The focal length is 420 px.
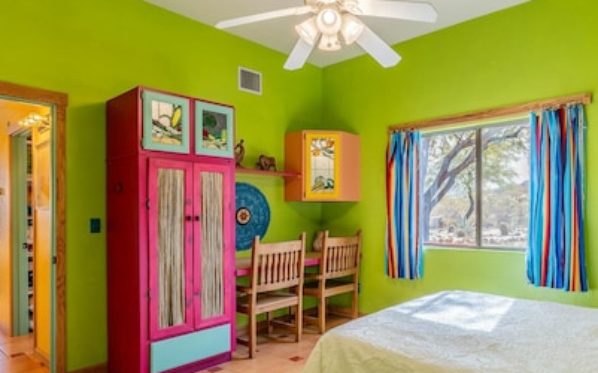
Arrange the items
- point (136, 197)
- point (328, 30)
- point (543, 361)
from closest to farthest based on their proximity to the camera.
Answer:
1. point (543, 361)
2. point (328, 30)
3. point (136, 197)

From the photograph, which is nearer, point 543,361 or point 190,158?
point 543,361

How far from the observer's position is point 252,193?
4.39 metres

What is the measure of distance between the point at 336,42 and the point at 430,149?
82.4 inches

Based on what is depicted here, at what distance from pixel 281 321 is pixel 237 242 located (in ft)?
2.98

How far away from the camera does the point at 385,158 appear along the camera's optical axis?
14.2 ft

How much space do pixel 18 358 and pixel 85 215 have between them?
1412mm

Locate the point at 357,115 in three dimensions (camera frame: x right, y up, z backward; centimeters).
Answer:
(66, 76, -467)

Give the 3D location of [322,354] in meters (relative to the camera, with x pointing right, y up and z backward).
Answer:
(0.12, -0.82, -2.00)

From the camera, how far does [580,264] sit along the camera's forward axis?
2898mm

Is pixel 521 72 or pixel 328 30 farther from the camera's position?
pixel 521 72

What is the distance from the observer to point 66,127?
3335 millimetres

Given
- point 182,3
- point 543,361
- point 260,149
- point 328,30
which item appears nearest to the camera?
point 543,361

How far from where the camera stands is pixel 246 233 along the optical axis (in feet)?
14.2

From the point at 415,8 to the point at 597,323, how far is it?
76.0 inches

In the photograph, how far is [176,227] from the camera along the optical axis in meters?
3.22

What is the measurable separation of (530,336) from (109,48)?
3509 mm

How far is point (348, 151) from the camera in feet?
14.7

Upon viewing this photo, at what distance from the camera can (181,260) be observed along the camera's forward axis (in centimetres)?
323

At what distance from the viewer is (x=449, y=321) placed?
220 centimetres

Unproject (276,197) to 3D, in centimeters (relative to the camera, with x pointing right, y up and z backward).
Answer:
(-21, -13, -462)

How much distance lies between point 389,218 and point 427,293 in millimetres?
820
